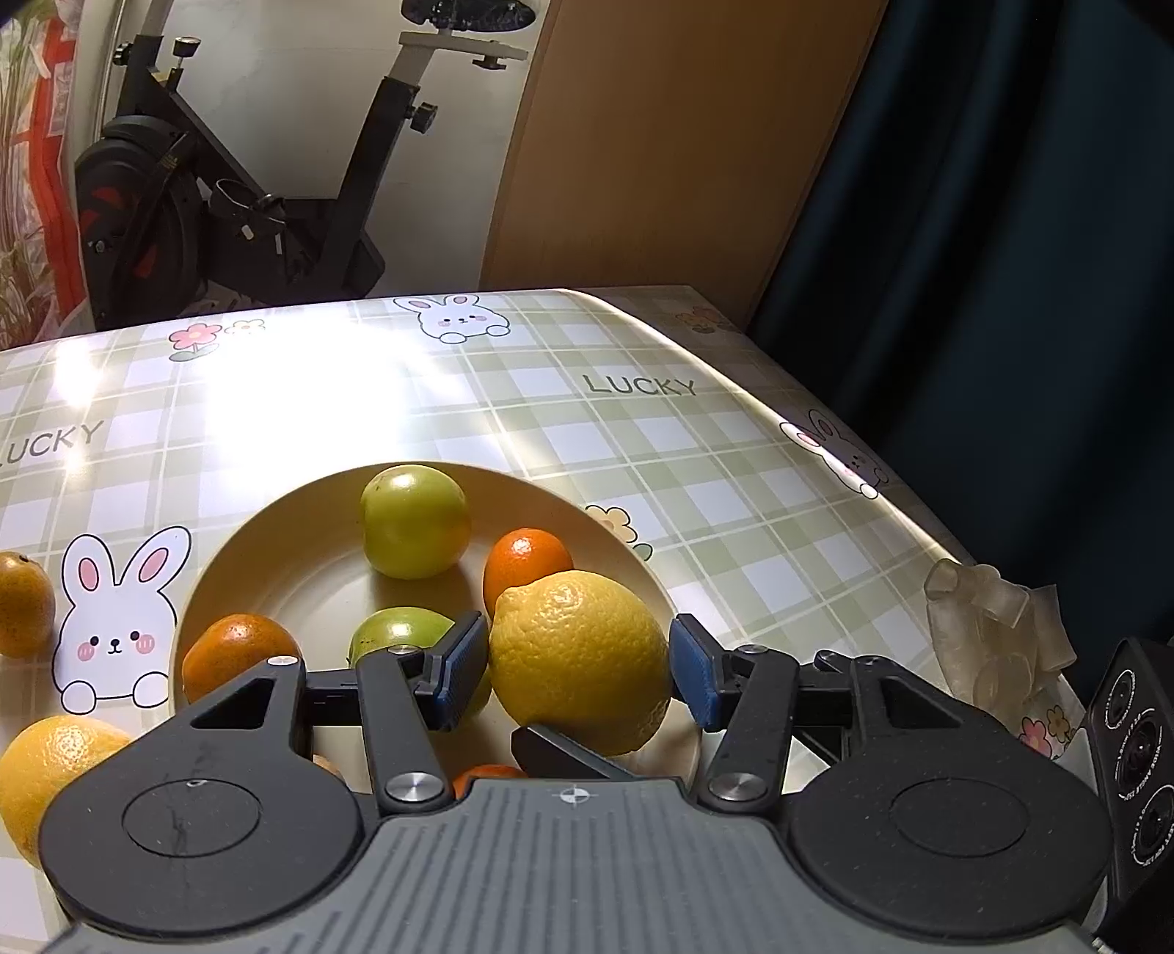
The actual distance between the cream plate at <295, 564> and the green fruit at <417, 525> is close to 2 inches.
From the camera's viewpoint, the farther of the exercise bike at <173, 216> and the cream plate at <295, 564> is the exercise bike.
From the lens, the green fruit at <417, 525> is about 8 inches away.
